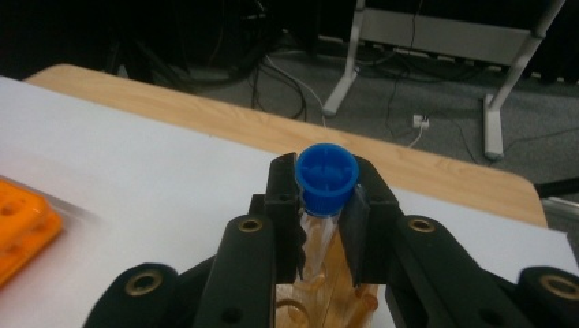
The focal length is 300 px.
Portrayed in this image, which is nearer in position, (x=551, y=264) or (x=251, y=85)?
(x=551, y=264)

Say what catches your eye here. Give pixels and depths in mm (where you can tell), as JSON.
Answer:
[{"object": "blue-capped tube", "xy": [327, 179], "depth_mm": 89}, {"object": "wooden rack", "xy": [328, 287]}]

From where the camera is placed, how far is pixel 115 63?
1.39 metres

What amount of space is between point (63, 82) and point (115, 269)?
16.51 inches

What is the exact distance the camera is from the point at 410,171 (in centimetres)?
37.5

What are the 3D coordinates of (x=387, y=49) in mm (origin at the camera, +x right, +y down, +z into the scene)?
(644, -745, 1940)

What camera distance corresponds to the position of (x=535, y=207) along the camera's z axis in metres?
0.34

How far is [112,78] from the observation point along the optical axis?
0.53m

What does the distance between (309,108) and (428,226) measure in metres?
1.49

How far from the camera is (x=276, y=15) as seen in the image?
1.91 metres

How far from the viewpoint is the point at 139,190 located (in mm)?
322

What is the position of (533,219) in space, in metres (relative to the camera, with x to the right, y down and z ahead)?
(0.271, 0.062, 0.327)

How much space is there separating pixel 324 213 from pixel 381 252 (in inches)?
0.75

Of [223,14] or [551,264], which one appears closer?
[551,264]

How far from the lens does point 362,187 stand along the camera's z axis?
0.263 ft

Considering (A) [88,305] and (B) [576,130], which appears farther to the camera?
(B) [576,130]

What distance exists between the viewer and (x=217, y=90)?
5.327 feet

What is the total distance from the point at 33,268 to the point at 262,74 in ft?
5.31
